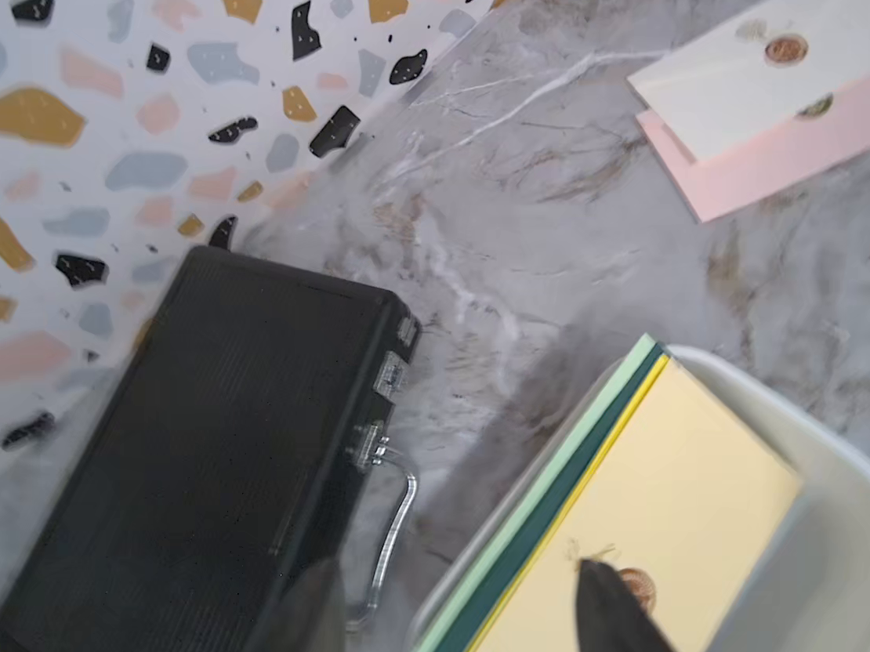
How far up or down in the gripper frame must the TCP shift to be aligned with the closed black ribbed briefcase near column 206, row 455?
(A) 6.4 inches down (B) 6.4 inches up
(A)
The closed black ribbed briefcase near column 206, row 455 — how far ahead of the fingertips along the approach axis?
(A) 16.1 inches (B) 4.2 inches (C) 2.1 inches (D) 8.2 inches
(D)
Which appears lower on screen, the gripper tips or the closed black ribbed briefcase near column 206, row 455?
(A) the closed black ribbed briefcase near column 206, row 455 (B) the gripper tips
(B)
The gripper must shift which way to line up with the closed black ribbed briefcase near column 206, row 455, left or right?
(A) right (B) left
(B)
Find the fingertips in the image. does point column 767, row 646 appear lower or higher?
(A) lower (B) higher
(A)
